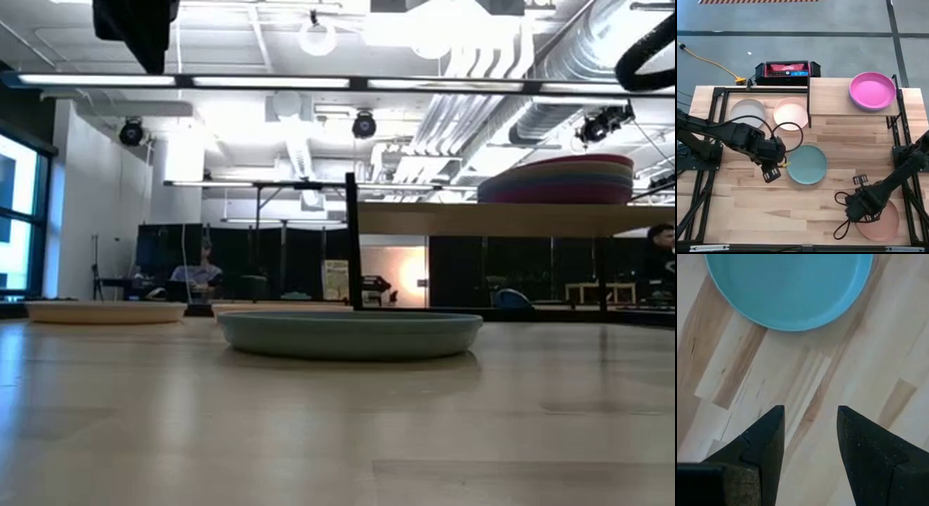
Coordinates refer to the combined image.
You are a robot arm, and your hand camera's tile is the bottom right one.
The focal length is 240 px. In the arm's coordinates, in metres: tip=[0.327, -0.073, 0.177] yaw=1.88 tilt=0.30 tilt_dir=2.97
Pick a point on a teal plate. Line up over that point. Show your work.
Teal plate: at (790, 281)
Spot straight below the gripper: (779, 378)
Error right in the picture: about 0.013 m
Error up in the picture: about 0.116 m
Picture right, in the arm's axes = (cos(yaw), sin(yaw)) = (cos(1.88), sin(1.88)) = (-0.304, 0.953)
Picture up, in the arm's axes = (-sin(yaw), cos(yaw)) = (-0.953, -0.304)
Move = error right * picture right + error up * picture up = 0.013 * (-0.304, 0.953) + 0.116 * (-0.953, -0.304) = (-0.115, -0.023) m
New position = tip + move = (0.327, -0.073) + (-0.115, -0.023) = (0.212, -0.096) m
Length of the move = sqrt((-0.115)^2 + (-0.023)^2) = 0.117 m
Already lined up (within 0.02 m)? 0.117 >= 0.02, so no
